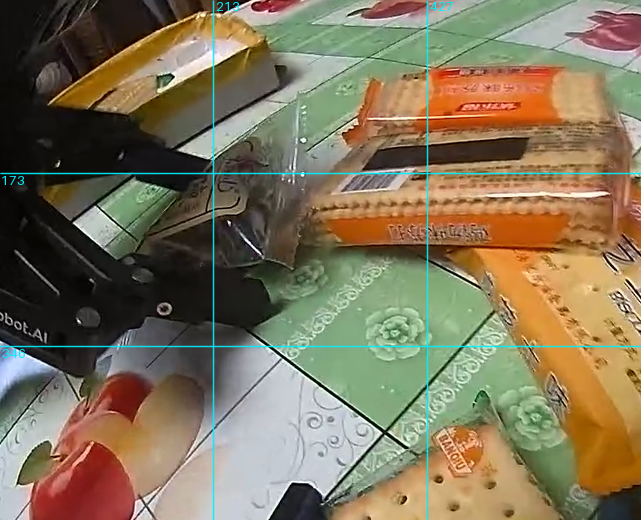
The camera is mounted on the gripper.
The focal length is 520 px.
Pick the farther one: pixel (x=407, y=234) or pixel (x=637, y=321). Pixel (x=407, y=234)
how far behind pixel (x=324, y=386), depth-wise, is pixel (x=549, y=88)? 0.053 meters
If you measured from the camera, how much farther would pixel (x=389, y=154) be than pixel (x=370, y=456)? 0.052 meters
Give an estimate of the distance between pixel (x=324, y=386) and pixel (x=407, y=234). 0.054 meters
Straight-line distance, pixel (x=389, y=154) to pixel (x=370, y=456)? 0.107 meters
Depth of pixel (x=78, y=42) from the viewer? 0.945 meters
